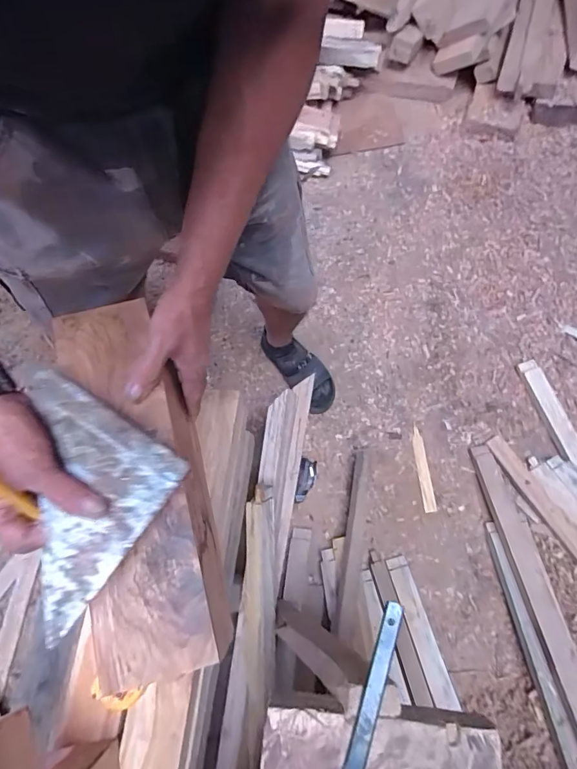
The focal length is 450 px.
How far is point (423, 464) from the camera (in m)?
1.095
